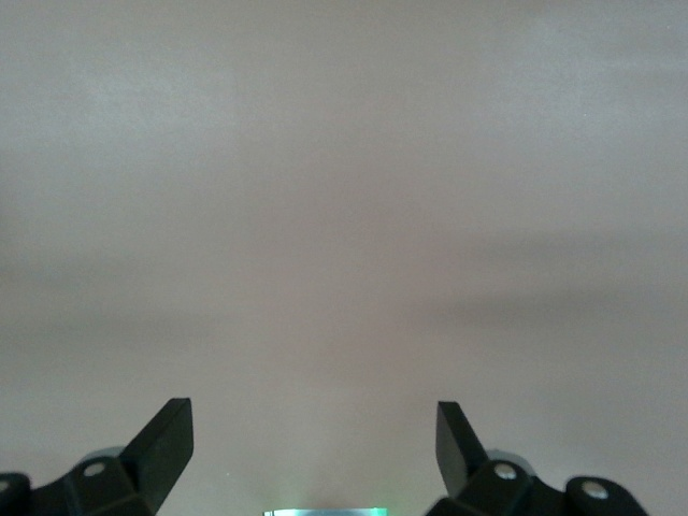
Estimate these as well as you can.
Point (615, 296) is at a depth of 560 millimetres.
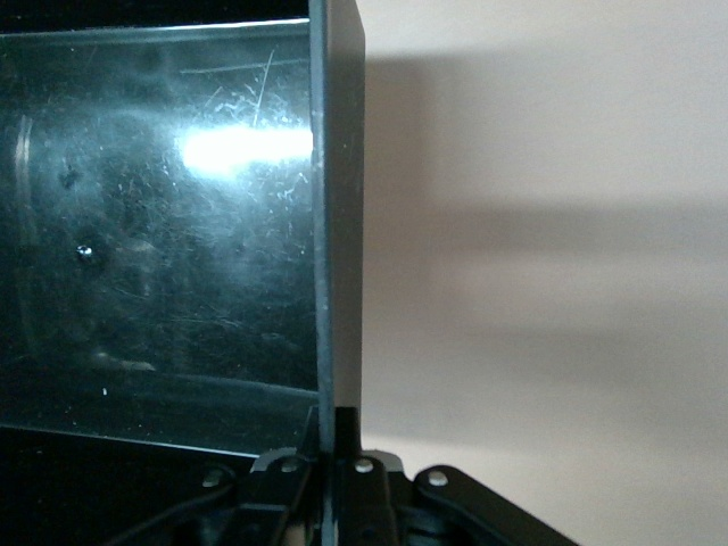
Point (113, 358) is at a depth of 244 millimetres.
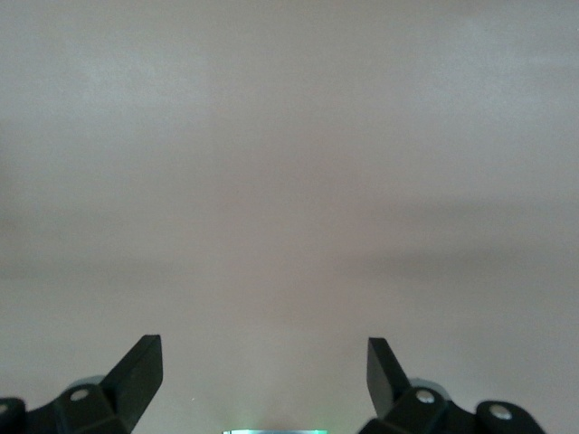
Point (202, 343) is at a depth of 603 millimetres.
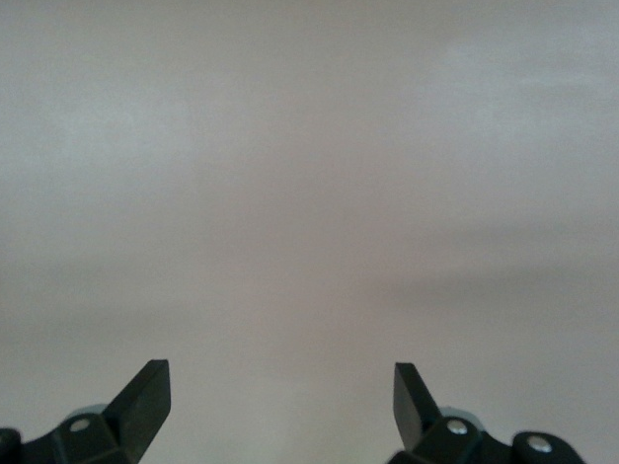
Point (126, 76) is at a depth of 517 millimetres.
